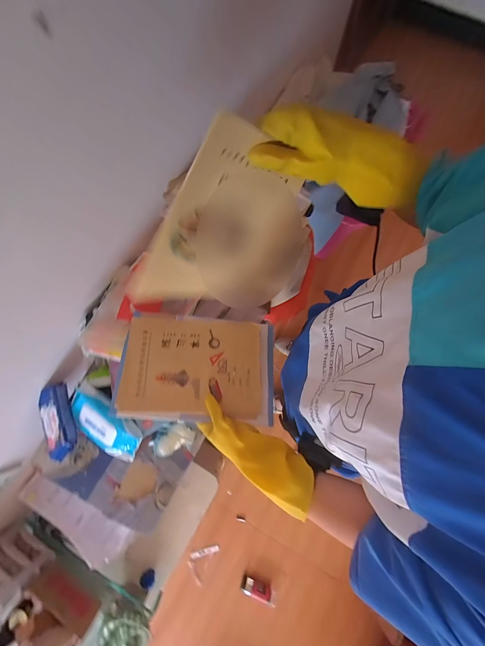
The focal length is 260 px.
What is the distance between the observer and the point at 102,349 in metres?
0.554

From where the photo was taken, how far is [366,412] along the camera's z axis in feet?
0.869

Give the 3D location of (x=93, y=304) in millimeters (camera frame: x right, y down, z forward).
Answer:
(-351, -43, 622)

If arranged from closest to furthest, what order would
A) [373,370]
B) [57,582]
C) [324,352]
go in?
1. [373,370]
2. [324,352]
3. [57,582]

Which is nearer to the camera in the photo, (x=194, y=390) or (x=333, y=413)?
(x=333, y=413)

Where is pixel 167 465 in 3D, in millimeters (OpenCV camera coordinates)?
(-171, 324, 601)

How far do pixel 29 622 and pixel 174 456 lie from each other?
0.543 metres

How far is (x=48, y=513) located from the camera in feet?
2.361

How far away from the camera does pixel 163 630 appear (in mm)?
1090

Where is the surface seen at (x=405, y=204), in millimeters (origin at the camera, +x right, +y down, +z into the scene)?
(216, -156, 350)

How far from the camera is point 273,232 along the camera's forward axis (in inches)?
21.61

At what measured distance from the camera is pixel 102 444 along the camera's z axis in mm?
575

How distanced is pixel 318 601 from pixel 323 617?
0.181ft

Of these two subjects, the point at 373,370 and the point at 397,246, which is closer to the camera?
the point at 373,370

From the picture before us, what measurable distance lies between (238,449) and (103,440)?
0.325 metres

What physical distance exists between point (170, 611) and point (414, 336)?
1.549m

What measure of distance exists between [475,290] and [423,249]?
0.099 m

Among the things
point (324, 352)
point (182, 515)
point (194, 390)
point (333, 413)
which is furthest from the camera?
point (182, 515)

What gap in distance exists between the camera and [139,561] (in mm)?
900

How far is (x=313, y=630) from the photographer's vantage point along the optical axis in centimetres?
111.6

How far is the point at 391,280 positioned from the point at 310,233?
409 millimetres

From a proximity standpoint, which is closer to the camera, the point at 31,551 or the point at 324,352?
the point at 324,352

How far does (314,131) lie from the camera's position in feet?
0.885
